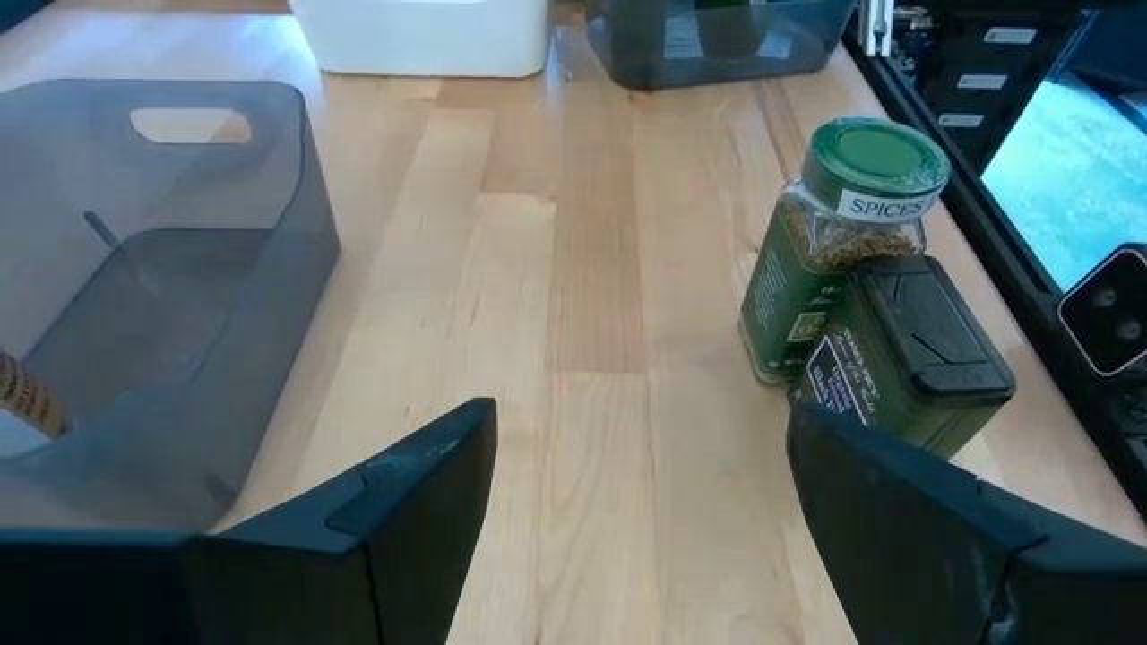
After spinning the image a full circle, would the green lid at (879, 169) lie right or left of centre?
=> Right.
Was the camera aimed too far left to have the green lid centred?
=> Yes.
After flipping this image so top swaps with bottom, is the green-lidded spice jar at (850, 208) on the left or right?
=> Right.
